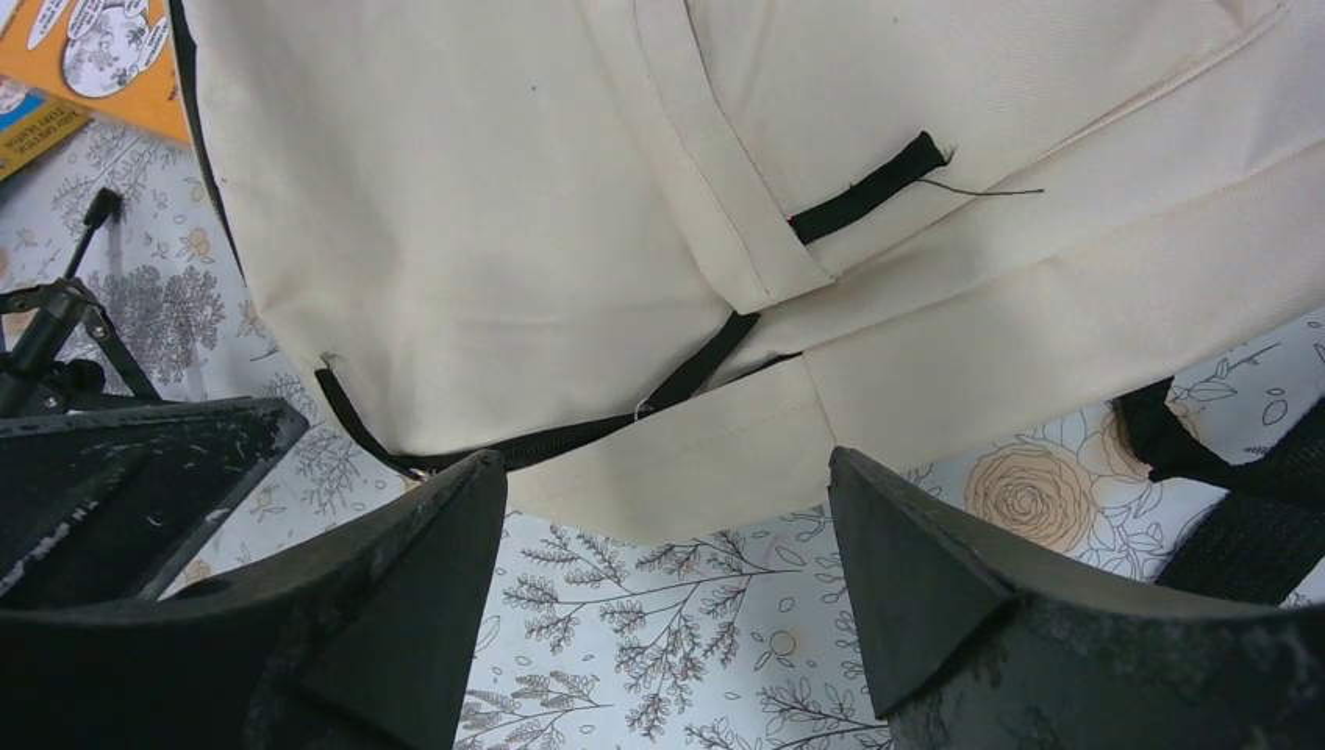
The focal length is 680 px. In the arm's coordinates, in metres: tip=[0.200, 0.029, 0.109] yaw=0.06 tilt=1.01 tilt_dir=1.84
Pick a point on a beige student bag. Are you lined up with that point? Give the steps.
Beige student bag: at (627, 250)
Spot straight below the gripper: (746, 459)
Offset right in the picture ≈ -0.050 m
Offset up in the picture ≈ 0.082 m
Picture right, in the arm's axes = (cos(yaw), sin(yaw)) = (cos(0.06), sin(0.06)) = (0.998, 0.060)
Picture up, in the arm's axes = (-sin(yaw), cos(yaw)) = (-0.060, 0.998)
Move = offset right · picture right + offset up · picture up = -0.050 · (0.998, 0.060) + 0.082 · (-0.060, 0.998) = (-0.055, 0.079) m
Goal = tip + move = (0.200, 0.029) + (-0.055, 0.079) = (0.145, 0.108) m
Distance to move = √((-0.055)² + 0.079²) = 0.096 m
Lined up (within 0.02 m)? 0.096 ≥ 0.02, so no
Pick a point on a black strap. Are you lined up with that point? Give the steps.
Black strap: at (1249, 553)
Spot straight below the gripper: (746, 459)
Offset right in the picture ≈ 0.147 m
Offset up in the picture ≈ -0.029 m
Picture right, in the arm's axes = (cos(yaw), sin(yaw)) = (cos(0.06), sin(0.06)) = (0.998, 0.060)
Picture up, in the arm's axes = (-sin(yaw), cos(yaw)) = (-0.060, 0.998)
Move = offset right · picture right + offset up · picture up = 0.147 · (0.998, 0.060) + (-0.029) · (-0.060, 0.998) = (0.148, -0.020) m
Goal = tip + move = (0.200, 0.029) + (0.148, -0.020) = (0.348, 0.009) m
Distance to move = √(0.148² + (-0.020)²) = 0.149 m
Lined up (within 0.02 m)? 0.149 ≥ 0.02, so no
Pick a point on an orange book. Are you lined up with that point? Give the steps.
Orange book: at (85, 47)
Spot straight below the gripper: (746, 459)
Offset right in the picture ≈ -0.333 m
Offset up in the picture ≈ 0.208 m
Picture right, in the arm's axes = (cos(yaw), sin(yaw)) = (cos(0.06), sin(0.06)) = (0.998, 0.060)
Picture up, in the arm's axes = (-sin(yaw), cos(yaw)) = (-0.060, 0.998)
Move = offset right · picture right + offset up · picture up = -0.333 · (0.998, 0.060) + 0.208 · (-0.060, 0.998) = (-0.345, 0.188) m
Goal = tip + move = (0.200, 0.029) + (-0.345, 0.188) = (-0.145, 0.217) m
Distance to move = √((-0.345)² + 0.188²) = 0.393 m
Lined up (within 0.02 m)? 0.393 ≥ 0.02, so no
